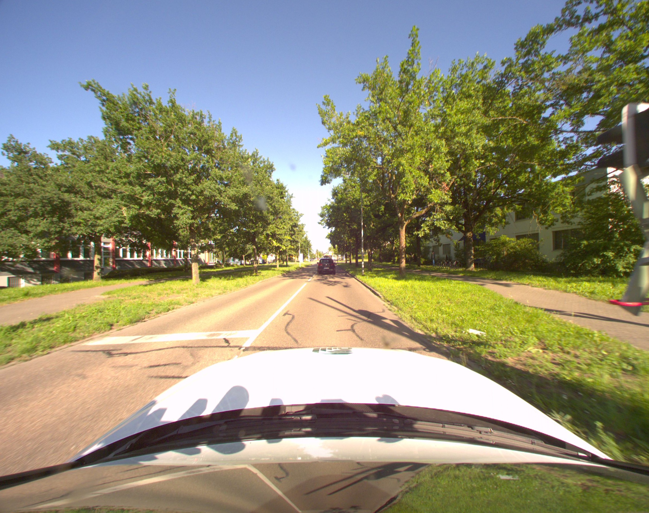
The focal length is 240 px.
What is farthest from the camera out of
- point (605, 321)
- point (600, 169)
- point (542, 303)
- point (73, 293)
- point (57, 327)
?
point (73, 293)

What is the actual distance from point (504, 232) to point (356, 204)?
17712mm

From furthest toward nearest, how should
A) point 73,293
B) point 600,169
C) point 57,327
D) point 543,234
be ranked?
1. point 543,234
2. point 73,293
3. point 57,327
4. point 600,169

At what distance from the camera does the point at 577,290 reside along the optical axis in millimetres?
9168

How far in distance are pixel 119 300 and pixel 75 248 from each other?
1784 cm

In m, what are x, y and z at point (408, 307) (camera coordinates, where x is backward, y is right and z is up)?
(-7.25, 2.38, -1.54)

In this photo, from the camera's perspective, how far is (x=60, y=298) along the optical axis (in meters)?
10.9

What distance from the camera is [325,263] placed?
23.4 meters

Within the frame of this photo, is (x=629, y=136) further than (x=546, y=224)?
No

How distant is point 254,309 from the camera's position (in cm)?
757

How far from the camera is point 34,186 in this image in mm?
12674

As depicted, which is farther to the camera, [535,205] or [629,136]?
[535,205]

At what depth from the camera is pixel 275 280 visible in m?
19.6

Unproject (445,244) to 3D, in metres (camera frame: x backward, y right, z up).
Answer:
(-42.27, 20.29, 1.89)

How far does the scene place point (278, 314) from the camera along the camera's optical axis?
6.69m

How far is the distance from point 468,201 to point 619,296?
21851mm

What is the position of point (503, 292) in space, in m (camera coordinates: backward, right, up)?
(-9.89, 7.09, -1.50)

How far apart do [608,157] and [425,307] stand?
198 inches

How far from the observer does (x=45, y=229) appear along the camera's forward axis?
14.0m

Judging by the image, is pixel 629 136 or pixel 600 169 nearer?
pixel 629 136

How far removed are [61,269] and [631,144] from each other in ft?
115

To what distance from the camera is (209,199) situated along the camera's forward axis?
12.8 meters

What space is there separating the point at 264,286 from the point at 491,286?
12284mm
